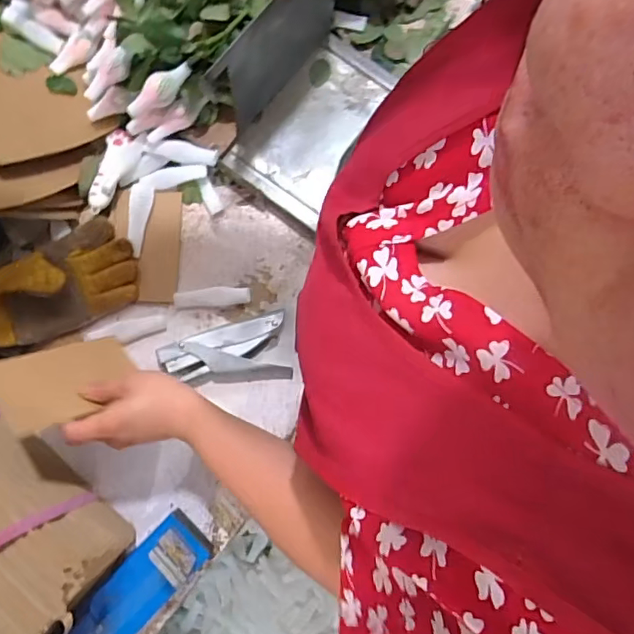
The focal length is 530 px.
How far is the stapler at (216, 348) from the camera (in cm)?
61.7
